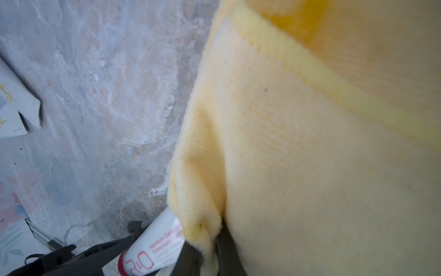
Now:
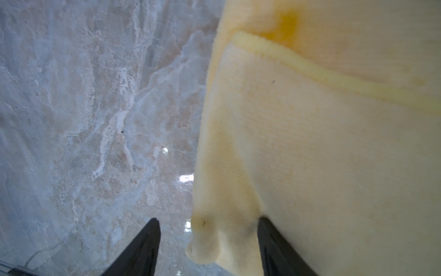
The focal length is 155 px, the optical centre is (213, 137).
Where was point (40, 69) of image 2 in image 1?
[102, 62]
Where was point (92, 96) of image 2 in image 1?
[169, 107]
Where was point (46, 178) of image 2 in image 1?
[94, 178]
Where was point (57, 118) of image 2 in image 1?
[116, 122]
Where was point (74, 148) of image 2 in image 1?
[132, 159]
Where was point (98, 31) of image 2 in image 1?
[199, 20]
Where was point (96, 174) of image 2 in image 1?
[154, 192]
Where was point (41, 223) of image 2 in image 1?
[83, 215]
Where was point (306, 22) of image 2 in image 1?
moved
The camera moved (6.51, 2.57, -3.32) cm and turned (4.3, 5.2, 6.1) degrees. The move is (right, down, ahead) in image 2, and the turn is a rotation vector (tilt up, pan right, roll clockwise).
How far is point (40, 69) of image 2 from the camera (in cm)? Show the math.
Match in image 1: (102, 62)
Lens distortion: small, but non-square pixels can throw off triangulation
Estimated depth ≈ 14.7 cm
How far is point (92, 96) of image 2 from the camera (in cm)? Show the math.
Match in image 1: (169, 107)
Lens distortion: small
Without the rotation = (169, 107) rotated by (-4.3, -5.2, -6.1) degrees = (152, 124)
Disparity in x = 152 - 92 = 60 px
Pixels from centre = 152 - 213 = -61 px
Depth = (focal length × move right - pixels from centre × move ahead) / disparity = (155 × 6.51 - (-61) × (-3.32)) / 60 = (1009.05 - 202.52) / 60 = 806.53 / 60 = 13.4 cm
